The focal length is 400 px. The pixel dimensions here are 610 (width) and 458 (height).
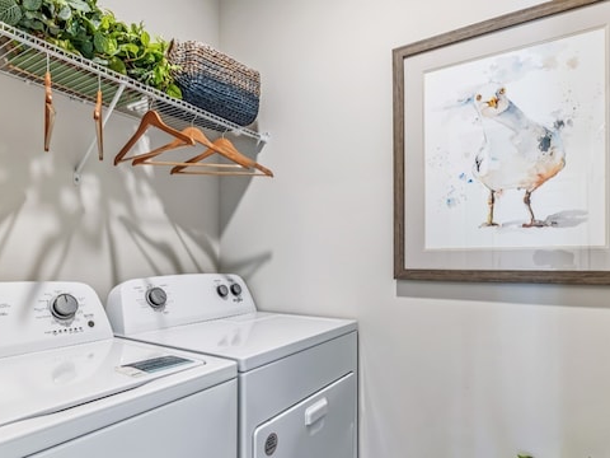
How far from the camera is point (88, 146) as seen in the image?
1.29 meters

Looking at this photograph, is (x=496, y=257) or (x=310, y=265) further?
(x=310, y=265)

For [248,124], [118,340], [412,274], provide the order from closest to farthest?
[118,340], [412,274], [248,124]

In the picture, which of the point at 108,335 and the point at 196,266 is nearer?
the point at 108,335

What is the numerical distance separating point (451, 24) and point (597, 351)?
105 cm

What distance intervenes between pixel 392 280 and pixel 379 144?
47 cm

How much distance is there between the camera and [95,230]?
1.32 m

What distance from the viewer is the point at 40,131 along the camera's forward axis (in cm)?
117

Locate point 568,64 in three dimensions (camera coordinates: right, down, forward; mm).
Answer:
(720, -452, 1155)

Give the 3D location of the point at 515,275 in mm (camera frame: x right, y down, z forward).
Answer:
(600, 133, 1198)

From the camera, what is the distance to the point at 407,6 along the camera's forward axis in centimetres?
140

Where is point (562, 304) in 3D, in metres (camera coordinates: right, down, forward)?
(0.71, 0.21, 1.16)

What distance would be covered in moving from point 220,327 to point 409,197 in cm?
76

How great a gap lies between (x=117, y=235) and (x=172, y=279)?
0.25 meters

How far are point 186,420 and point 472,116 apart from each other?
1152 millimetres

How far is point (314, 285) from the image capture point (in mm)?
1553

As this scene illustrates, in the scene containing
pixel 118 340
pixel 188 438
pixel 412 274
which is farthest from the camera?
pixel 412 274

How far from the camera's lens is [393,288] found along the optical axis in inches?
55.0

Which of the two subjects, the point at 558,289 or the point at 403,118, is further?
the point at 403,118

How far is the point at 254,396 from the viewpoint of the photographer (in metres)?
0.94

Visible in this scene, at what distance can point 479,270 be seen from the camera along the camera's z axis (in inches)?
49.2

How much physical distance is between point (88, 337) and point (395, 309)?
960mm

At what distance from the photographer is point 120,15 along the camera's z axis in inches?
54.2
